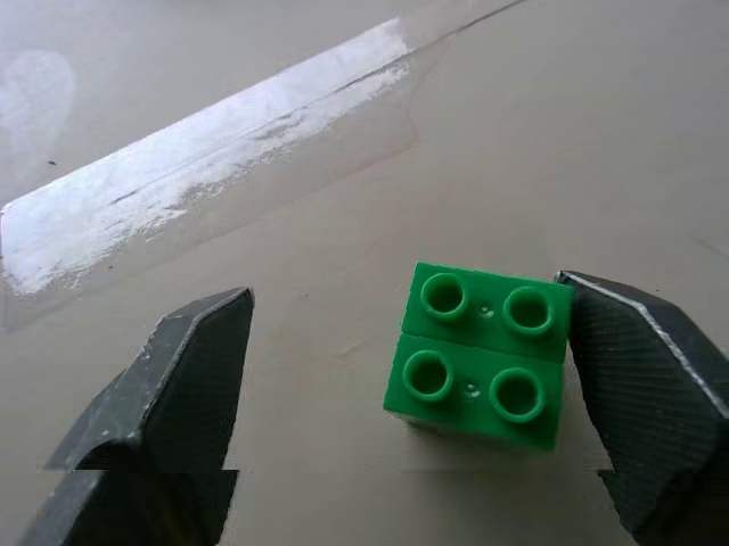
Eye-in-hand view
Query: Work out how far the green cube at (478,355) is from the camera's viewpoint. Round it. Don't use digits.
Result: Nine centimetres
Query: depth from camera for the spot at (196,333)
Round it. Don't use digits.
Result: Seven centimetres
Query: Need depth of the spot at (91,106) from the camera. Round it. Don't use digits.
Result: Seventeen centimetres
